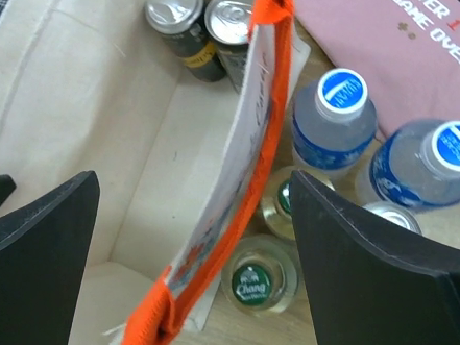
- Which of the green-capped bottle at <260, 274> or the can at <174, 4> has the larger y coordinate if y increases downward in the image?
- The green-capped bottle
- Which direction, right or left, should a viewer glance to move from the green-capped bottle at <260, 274> over to the can at <174, 4> in this picture?
- Left
- Which sits closer to the frame's right border: the can at <174, 4> or the green-capped bottle at <260, 274>?
- The green-capped bottle
